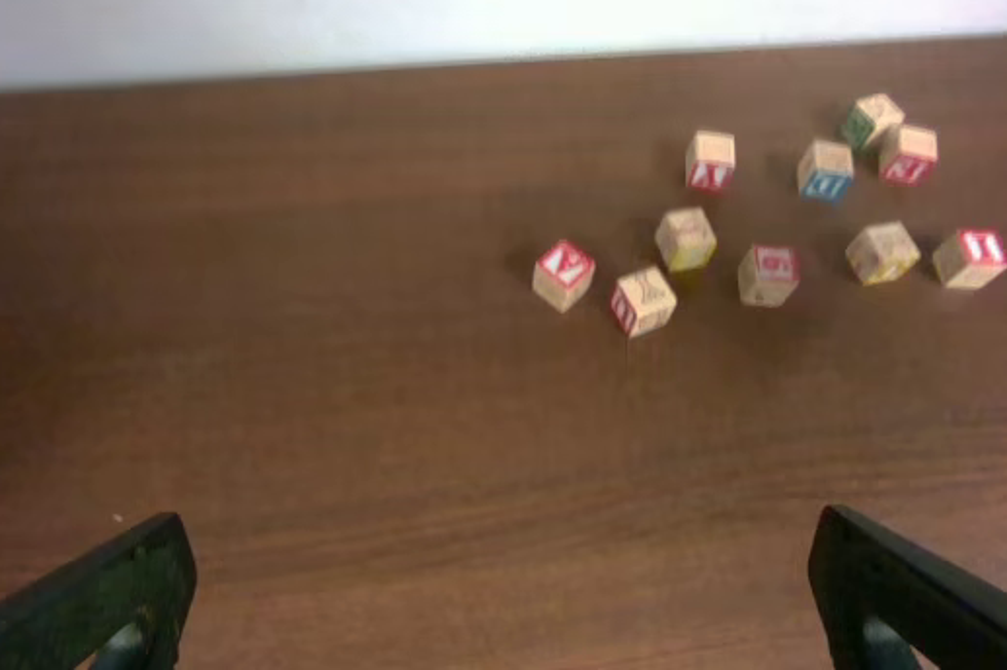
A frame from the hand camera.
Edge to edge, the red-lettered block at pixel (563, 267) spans 0.04 meters.
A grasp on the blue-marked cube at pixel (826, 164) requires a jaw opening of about 0.04 meters.
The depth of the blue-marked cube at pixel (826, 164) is 0.48 meters.
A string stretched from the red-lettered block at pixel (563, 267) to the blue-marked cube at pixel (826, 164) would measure 0.23 meters.
